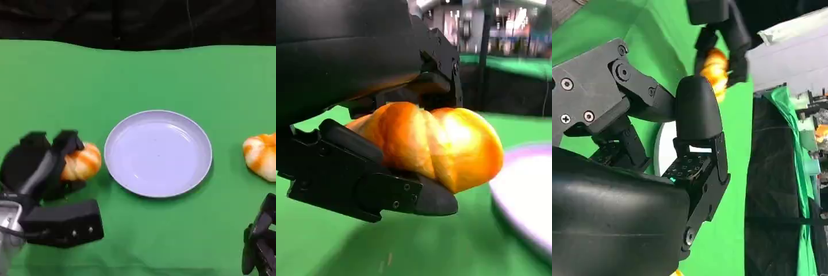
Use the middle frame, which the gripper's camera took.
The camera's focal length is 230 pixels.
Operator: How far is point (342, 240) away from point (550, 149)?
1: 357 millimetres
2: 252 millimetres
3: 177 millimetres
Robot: 2
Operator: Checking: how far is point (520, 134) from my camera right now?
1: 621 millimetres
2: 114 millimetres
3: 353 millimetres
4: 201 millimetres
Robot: 3
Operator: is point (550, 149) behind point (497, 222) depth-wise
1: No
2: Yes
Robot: 2
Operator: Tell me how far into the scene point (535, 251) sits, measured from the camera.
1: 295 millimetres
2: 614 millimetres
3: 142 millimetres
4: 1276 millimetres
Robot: 3
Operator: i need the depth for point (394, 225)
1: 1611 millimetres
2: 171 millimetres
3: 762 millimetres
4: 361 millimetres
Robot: 2
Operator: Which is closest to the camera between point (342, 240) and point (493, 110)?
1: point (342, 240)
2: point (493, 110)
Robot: 1
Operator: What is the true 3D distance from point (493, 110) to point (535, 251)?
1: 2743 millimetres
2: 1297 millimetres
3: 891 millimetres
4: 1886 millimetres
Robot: 3
